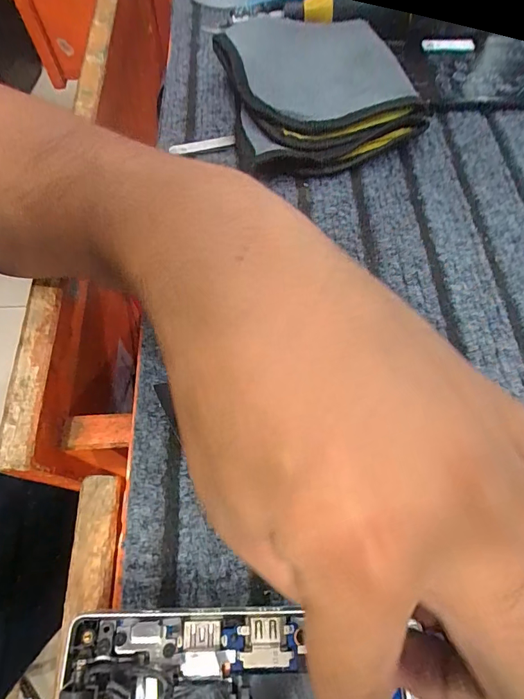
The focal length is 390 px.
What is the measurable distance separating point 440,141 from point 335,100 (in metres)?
0.08

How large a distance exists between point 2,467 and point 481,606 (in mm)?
185

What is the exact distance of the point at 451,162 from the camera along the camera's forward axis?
0.26 m

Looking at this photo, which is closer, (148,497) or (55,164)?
(55,164)

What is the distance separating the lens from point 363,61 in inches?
10.45

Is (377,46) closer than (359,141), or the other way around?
(359,141)

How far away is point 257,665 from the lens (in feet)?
0.43

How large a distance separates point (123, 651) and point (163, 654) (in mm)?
14

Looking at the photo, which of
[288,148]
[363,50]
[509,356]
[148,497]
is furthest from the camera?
[363,50]

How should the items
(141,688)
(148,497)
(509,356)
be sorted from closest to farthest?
(141,688) < (148,497) < (509,356)

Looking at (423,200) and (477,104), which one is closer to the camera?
(423,200)

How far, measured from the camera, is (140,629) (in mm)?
134

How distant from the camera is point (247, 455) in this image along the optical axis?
0.08 m

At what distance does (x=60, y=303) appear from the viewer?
0.20 m

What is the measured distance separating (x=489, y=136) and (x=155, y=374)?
0.909ft

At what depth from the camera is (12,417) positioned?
17.8 centimetres

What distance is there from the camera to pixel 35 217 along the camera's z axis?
0.14 meters

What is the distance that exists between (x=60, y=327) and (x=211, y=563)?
137mm

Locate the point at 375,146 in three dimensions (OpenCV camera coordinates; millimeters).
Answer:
(74, -132, 252)

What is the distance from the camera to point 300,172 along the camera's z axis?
0.776ft

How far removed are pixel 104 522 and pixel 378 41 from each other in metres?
0.35

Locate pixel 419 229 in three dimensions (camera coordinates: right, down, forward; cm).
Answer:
(9.4, -7.2, 23.2)

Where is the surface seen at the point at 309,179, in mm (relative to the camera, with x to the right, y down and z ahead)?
(29, -105, 240)
